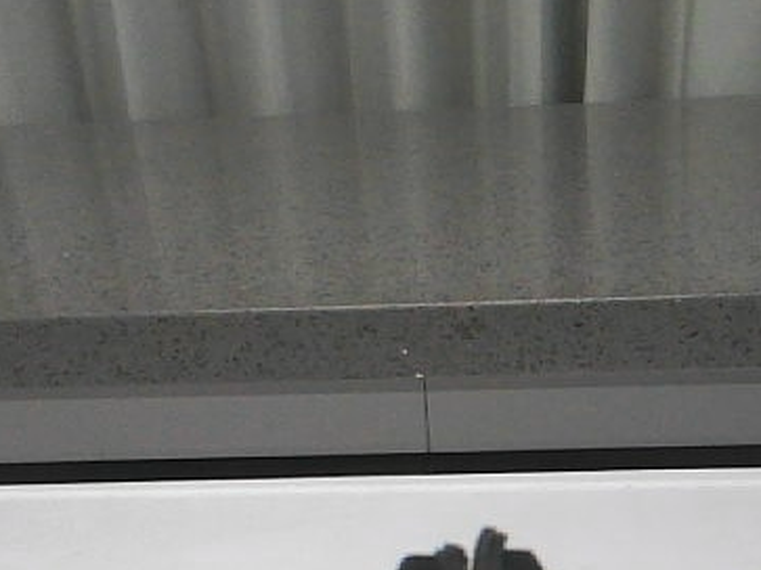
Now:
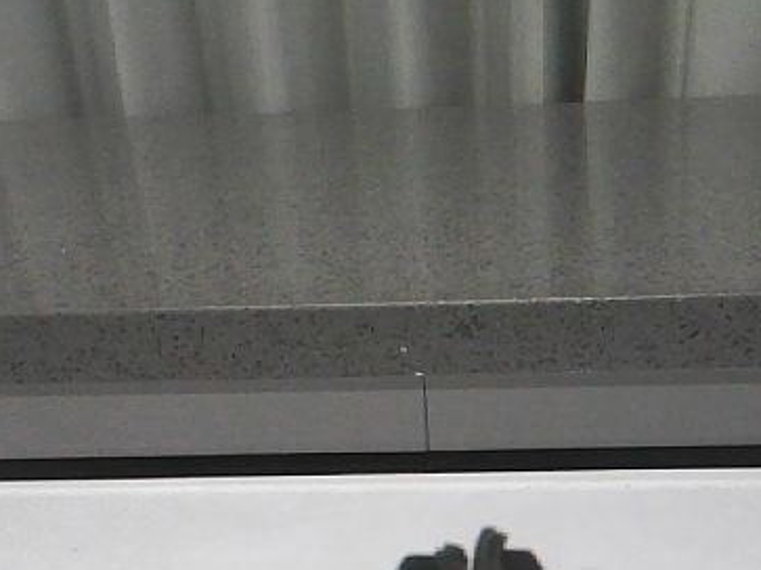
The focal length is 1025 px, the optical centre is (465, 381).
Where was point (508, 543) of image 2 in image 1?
[508, 543]
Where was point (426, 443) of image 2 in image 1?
[427, 444]
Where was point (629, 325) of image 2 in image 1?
[629, 326]
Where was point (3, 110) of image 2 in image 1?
[10, 114]
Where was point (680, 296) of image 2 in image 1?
[679, 296]
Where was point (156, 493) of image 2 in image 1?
[158, 496]
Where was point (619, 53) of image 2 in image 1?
[619, 54]
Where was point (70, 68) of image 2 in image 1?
[71, 72]
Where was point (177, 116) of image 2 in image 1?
[178, 119]
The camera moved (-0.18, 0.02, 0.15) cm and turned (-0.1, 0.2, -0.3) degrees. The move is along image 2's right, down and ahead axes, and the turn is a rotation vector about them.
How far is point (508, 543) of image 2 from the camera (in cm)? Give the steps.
Same point in image 1: (508, 543)
Lens distortion: small
Without the rotation = (508, 543) rotated by (0.1, -0.2, 0.3) degrees = (504, 541)
Parallax in x = 504 - 508 = -4 px, too small to triangulate
Estimated depth ≈ 47.7 cm
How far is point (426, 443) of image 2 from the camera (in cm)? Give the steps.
Same point in image 1: (427, 444)
Lens distortion: small
Without the rotation = (427, 444) rotated by (0.1, -0.2, 0.3) degrees = (423, 442)
Parallax in x = 423 - 426 = -3 px, too small to triangulate
Estimated depth ≈ 55.3 cm
